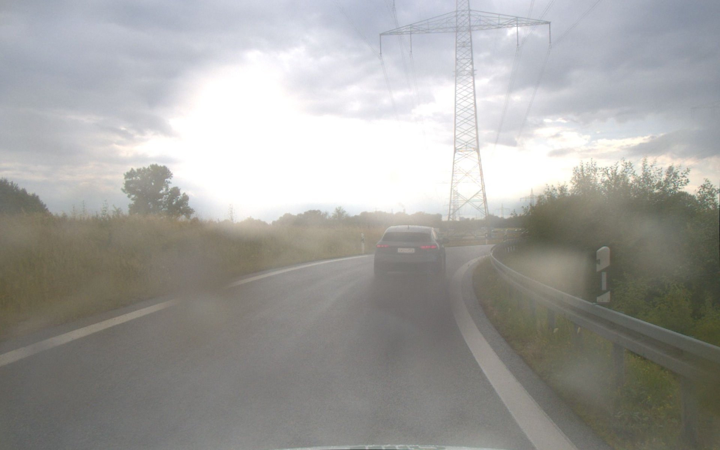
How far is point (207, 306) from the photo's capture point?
1073cm

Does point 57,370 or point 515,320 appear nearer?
point 57,370

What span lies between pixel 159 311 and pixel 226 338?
2603mm

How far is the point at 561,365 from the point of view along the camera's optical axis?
6.54 meters

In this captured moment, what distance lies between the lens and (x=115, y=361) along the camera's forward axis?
254 inches

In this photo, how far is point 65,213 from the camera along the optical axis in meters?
28.0

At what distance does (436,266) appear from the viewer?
14.3 meters

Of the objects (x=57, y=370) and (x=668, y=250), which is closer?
(x=57, y=370)

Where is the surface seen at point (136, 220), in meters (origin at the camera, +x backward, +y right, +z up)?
(-25.69, -9.74, 0.03)

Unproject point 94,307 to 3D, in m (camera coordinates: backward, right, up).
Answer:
(-10.83, -4.86, -1.46)

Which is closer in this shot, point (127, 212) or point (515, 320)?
point (515, 320)

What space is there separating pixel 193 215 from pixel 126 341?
974 inches

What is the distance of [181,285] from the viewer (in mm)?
14467

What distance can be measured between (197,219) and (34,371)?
92.5 ft

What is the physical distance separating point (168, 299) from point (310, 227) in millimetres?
31976

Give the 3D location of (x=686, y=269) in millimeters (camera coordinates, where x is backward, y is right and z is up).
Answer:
(-12943, 6861, -977)

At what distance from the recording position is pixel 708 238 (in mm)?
12562

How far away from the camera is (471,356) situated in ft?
24.3

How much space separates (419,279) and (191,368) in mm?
8642

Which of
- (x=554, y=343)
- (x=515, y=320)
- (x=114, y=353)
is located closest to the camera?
(x=114, y=353)

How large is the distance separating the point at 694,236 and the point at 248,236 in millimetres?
22076

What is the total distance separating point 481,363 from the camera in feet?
23.3

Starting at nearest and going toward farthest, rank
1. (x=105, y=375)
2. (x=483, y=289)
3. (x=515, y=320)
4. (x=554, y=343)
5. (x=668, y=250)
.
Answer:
(x=105, y=375) < (x=554, y=343) < (x=515, y=320) < (x=483, y=289) < (x=668, y=250)
